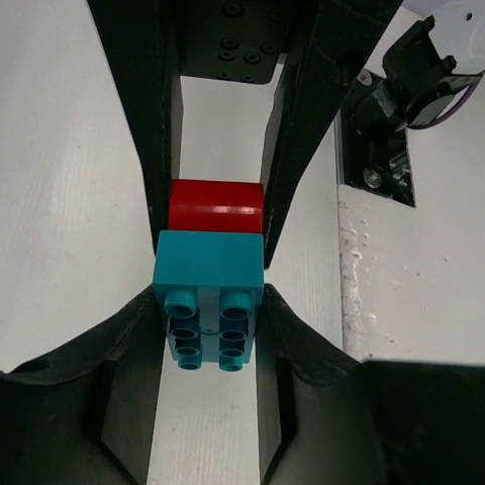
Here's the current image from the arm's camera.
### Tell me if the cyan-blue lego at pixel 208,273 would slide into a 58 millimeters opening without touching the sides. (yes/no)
yes

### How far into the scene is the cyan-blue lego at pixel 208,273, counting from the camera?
around 112 millimeters

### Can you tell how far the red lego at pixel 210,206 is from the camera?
around 129 millimeters

